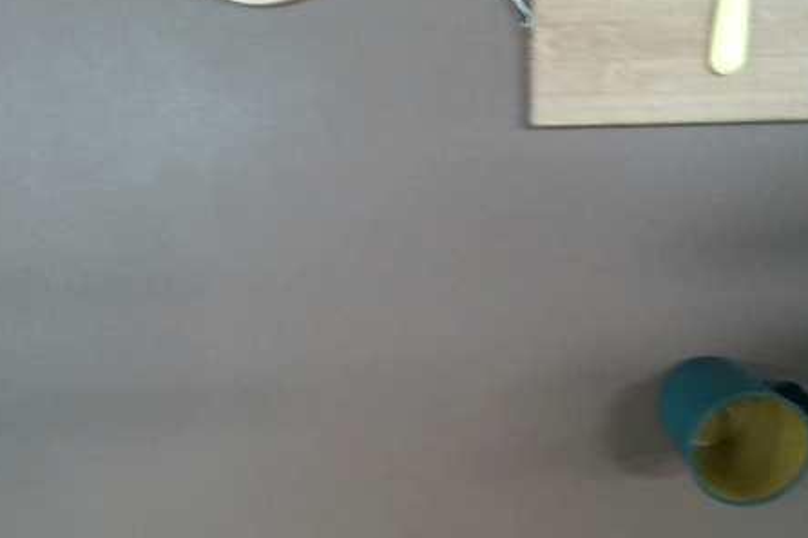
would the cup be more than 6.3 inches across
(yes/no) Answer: No.
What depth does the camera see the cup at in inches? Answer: Around 21.0 inches.
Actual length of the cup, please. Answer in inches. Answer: Around 4.5 inches.
